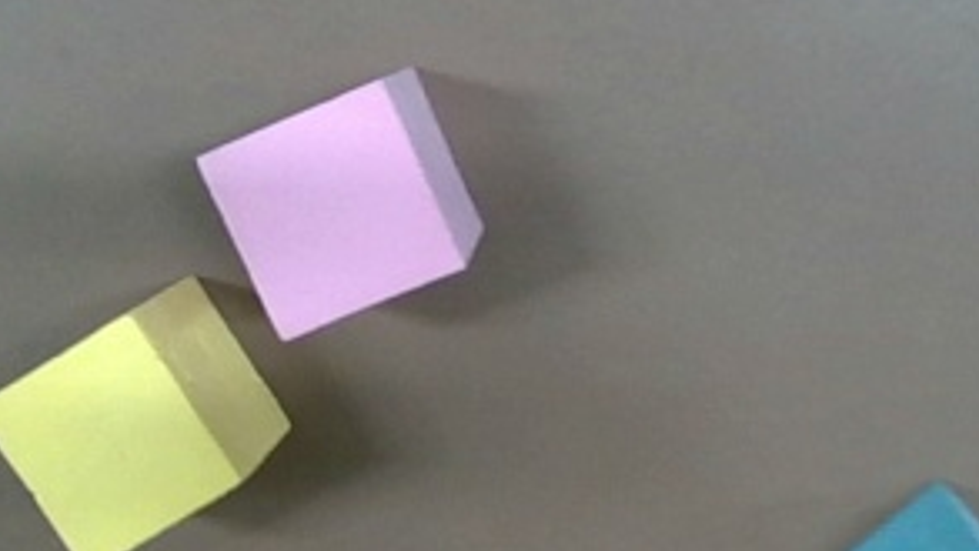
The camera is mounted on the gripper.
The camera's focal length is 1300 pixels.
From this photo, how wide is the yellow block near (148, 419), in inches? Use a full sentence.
The yellow block near (148, 419) measures 3.0 inches across.
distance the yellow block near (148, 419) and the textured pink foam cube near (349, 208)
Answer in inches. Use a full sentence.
The vector from the yellow block near (148, 419) to the textured pink foam cube near (349, 208) has a length of 3.5 inches.
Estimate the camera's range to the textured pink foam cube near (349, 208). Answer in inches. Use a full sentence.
The camera depth at the textured pink foam cube near (349, 208) is 14.7 inches.
